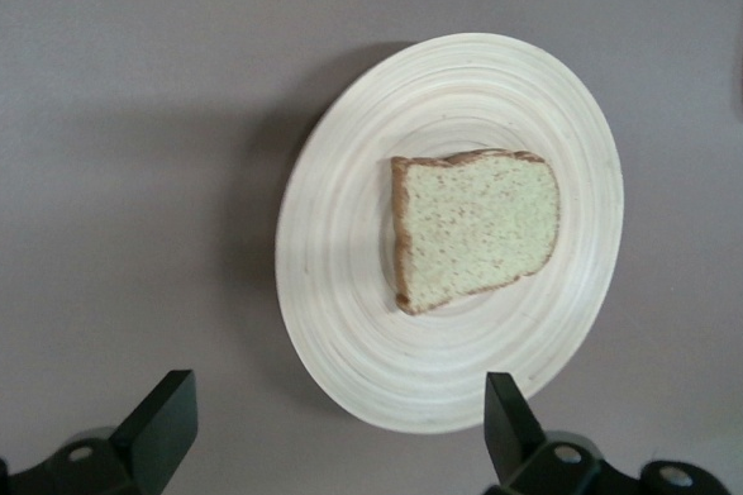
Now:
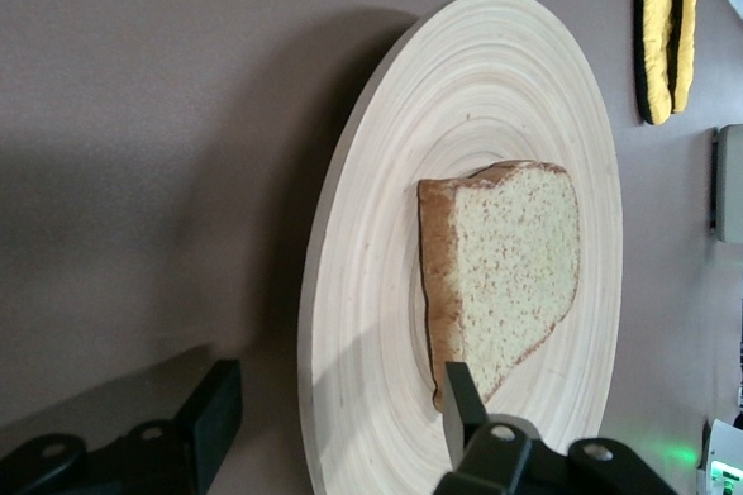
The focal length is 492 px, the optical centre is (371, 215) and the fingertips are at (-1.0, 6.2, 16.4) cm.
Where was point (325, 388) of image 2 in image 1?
[291, 258]
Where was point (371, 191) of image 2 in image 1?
[340, 161]
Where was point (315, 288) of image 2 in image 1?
[283, 206]
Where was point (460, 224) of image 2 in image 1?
[411, 187]
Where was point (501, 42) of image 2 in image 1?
[477, 66]
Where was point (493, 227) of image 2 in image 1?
[449, 194]
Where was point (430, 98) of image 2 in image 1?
[404, 103]
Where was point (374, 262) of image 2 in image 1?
[345, 202]
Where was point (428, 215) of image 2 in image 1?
[395, 180]
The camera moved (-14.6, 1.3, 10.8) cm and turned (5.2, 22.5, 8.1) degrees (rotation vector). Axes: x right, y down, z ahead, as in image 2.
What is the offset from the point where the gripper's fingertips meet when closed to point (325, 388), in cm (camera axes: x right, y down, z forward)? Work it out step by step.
Match in image 1: (291, 258)
Lens distortion: small
Without the rotation = (291, 258) rotated by (-5.2, -22.5, -8.1) degrees = (77, 343)
Shift in x = 77 - 325 = -248 px
Pixels from centre = 77 - 371 = -294 px
Depth = (focal length * move right - pixels from centre * move ahead) / shift = (492 * (-14.6) - (-294) * 10.8) / (-248) = (-7183.2 - (-3175.2)) / (-248) = -4008 / (-248) = 16.2 cm
Right of the camera = (x - centre x) * depth / focal length = (325 - 371) * 16.2 / 492 = -1.5 cm
Down from the camera = (y - centre y) * depth / focal length = (388 - 215) * 16.2 / 492 = 5.7 cm
From the fingertips = (right, down, depth) - fingertips = (-1.5, 5.7, 16.2) - (-1.0, 6.2, 16.4) = (-0.5, -0.5, -0.2) cm
Between the fingers? yes
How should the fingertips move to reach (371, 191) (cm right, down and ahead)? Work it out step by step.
Match in image 1: (340, 161)
Lens distortion: small
Without the rotation = (340, 161) rotated by (-5.2, -22.5, -8.1) degrees = (126, 223)
Shift in x = 126 - 371 = -245 px
Pixels from centre = 126 - 371 = -245 px
Depth = (focal length * move right - pixels from centre * move ahead) / shift = (492 * (-14.6) - (-245) * 10.8) / (-245) = (-7183.2 - (-2646)) / (-245) = -4537.2 / (-245) = 18.5 cm
Right of the camera = (x - centre x) * depth / focal length = (371 - 371) * 18.5 / 492 = 0.0 cm
Down from the camera = (y - centre y) * depth / focal length = (191 - 215) * 18.5 / 492 = -0.9 cm
From the fingertips = (right, down, depth) - fingertips = (0.0, -0.9, 18.5) - (-1.0, 6.2, 16.4) = (1.0, -7.1, 2.1) cm
Between the fingers? no
